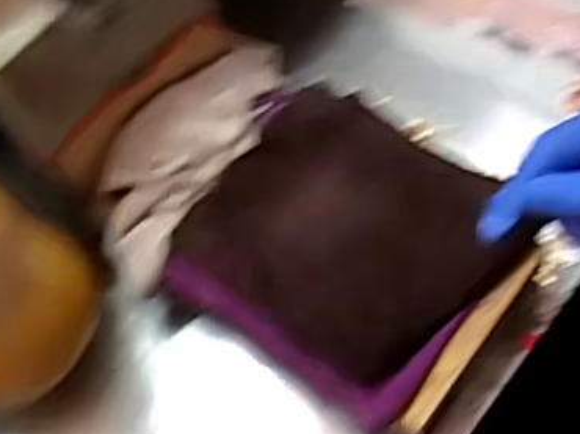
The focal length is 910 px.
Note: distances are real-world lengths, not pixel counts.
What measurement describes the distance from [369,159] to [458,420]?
14.2 centimetres

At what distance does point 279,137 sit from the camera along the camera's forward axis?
0.49m

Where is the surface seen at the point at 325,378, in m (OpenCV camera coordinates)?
(0.018, 0.080, 0.451)

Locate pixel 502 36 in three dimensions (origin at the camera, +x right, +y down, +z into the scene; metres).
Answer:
(0.134, -0.114, 0.569)

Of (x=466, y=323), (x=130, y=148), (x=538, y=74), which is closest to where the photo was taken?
(x=466, y=323)

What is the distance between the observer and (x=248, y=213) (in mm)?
470

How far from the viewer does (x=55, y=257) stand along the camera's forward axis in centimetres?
46.4

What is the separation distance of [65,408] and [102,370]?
0.091 ft

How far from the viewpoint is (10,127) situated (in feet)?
1.49

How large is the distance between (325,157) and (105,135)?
12.2 centimetres

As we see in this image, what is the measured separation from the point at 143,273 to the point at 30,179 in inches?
2.94

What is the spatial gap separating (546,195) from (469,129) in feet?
0.54

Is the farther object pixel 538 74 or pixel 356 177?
pixel 538 74

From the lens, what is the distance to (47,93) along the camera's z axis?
1.493 feet

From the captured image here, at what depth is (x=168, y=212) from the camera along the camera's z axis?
49.4 centimetres

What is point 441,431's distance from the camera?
458 mm

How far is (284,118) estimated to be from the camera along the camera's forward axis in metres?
0.50

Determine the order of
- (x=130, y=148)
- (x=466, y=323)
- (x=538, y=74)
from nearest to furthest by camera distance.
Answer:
(x=466, y=323) < (x=130, y=148) < (x=538, y=74)

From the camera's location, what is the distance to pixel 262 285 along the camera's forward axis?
0.46 meters

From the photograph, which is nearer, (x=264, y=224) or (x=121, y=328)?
(x=264, y=224)

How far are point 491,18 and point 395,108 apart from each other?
8.8 centimetres

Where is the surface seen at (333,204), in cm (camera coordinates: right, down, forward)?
(2.2, -0.6, 46.6)
